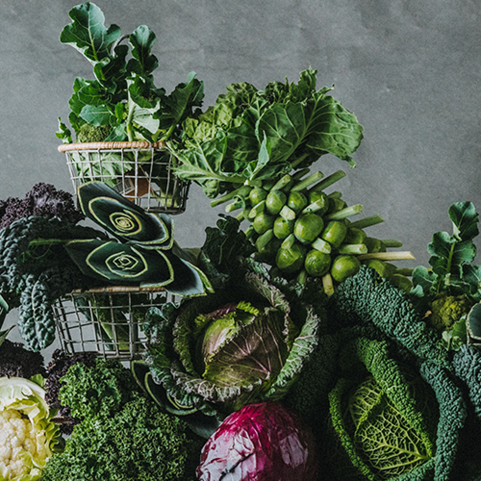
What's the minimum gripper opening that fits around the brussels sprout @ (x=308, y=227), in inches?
1.3 inches
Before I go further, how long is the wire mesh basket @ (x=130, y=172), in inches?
7.0 inches
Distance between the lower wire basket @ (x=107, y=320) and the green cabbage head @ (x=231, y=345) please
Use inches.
7.6 inches
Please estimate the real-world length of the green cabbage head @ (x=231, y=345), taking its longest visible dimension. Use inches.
7.8 inches
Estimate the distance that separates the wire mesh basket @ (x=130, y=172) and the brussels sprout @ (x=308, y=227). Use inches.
9.7 inches
